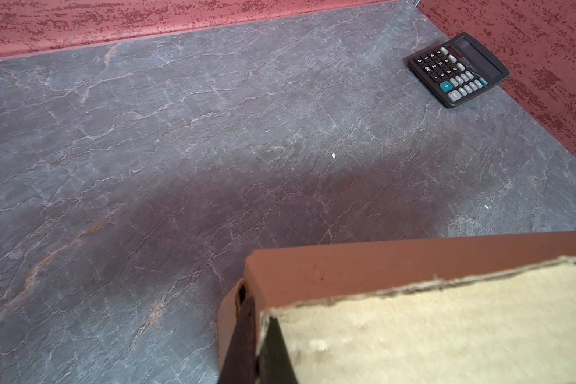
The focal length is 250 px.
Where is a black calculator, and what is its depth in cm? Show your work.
Location: (459, 68)
Edge pixels: (443, 43), (474, 97)
Size in pixels = sqrt((474 - 443)**2 + (97 - 43)**2) = 62 px
Actual size ~ 12.2 cm
Depth = focal length * actual size / size in pixels = 250 * 12.2 / 62 = 49.2 cm
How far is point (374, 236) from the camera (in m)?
0.303
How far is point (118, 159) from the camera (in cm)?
28.7
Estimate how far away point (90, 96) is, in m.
0.319
